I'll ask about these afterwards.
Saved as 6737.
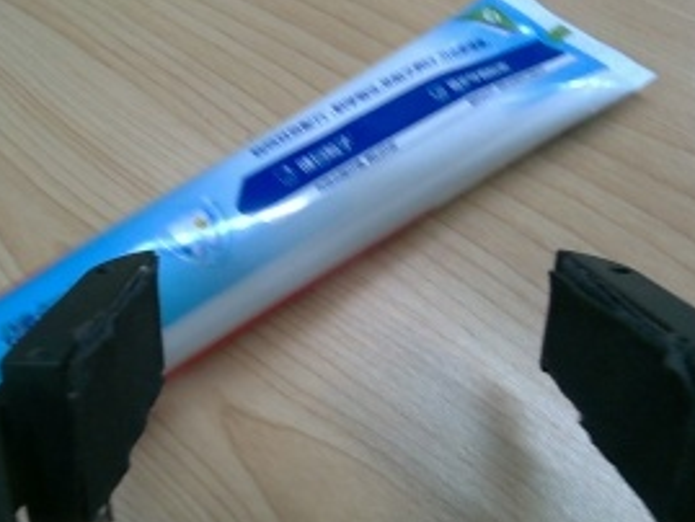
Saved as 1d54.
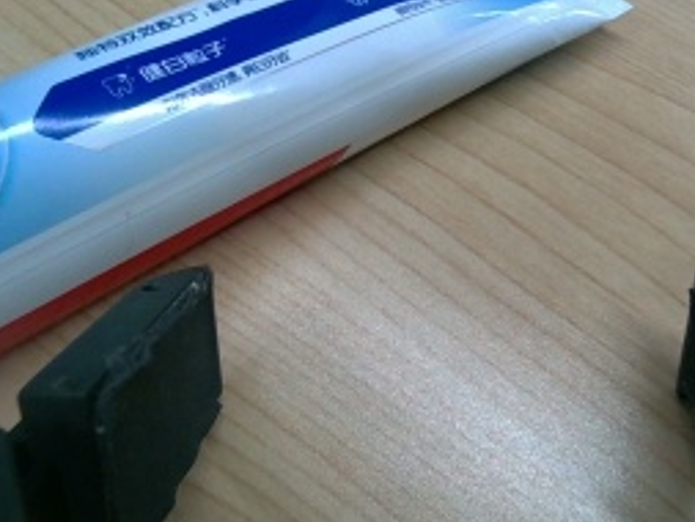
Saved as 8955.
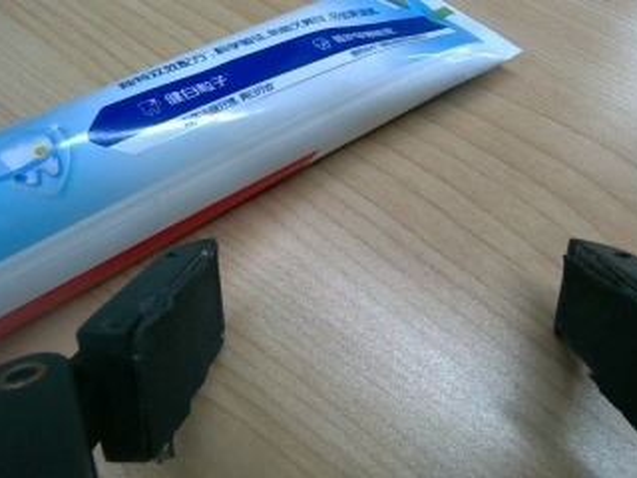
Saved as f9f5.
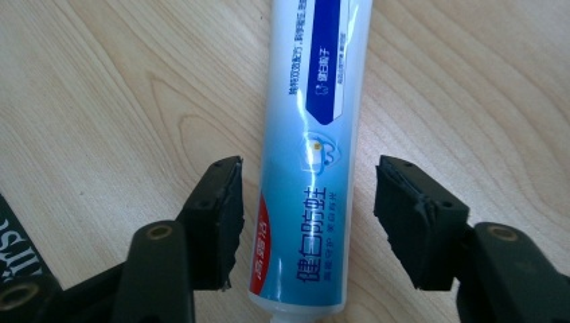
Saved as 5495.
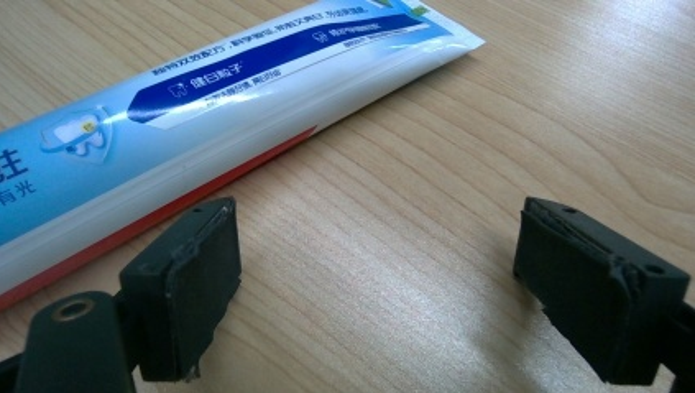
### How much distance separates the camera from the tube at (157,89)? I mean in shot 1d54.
Depth: 10.1 centimeters.

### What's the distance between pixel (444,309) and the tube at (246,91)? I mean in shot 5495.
Roughly 8.3 centimeters in a straight line.

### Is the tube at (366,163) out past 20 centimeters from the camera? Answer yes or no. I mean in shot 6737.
No

